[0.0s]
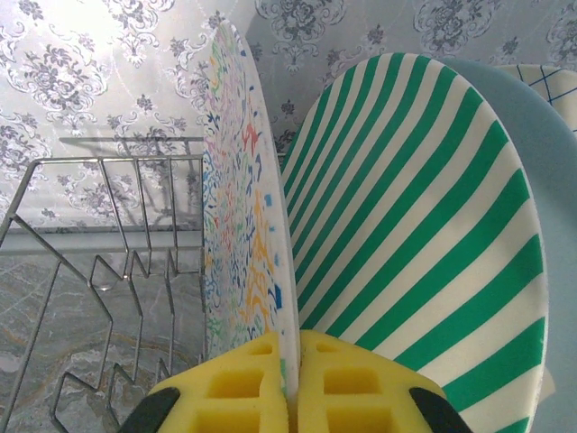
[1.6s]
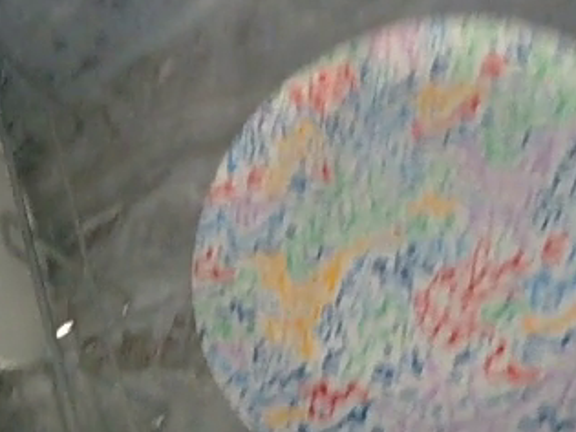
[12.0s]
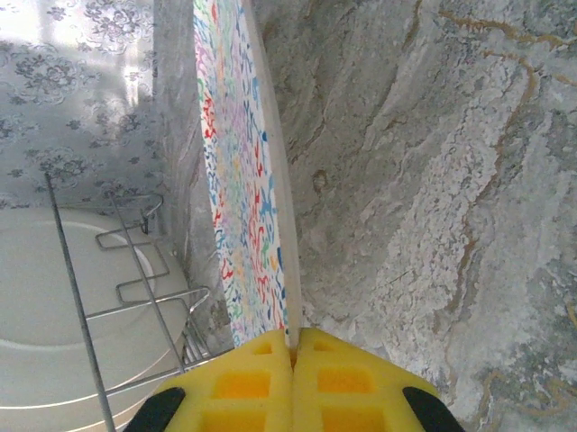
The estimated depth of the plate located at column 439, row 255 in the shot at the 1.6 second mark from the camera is 36.9 cm.
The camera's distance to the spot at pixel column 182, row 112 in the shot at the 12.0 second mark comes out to 33.5 cm.
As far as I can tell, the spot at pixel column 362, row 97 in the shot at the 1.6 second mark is 42.1 cm from the camera.
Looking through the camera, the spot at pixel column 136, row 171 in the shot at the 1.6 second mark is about 48.2 cm away.
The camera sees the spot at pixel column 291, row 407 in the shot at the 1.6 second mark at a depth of 37.0 cm.
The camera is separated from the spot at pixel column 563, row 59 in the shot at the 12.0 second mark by 9.8 cm.
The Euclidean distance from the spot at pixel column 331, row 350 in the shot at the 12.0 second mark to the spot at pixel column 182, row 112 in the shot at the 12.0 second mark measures 30.8 cm.
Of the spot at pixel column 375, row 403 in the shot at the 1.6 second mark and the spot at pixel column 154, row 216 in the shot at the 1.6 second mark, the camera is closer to the spot at pixel column 375, row 403 in the shot at the 1.6 second mark.
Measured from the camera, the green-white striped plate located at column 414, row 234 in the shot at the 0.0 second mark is 15.2 cm away.
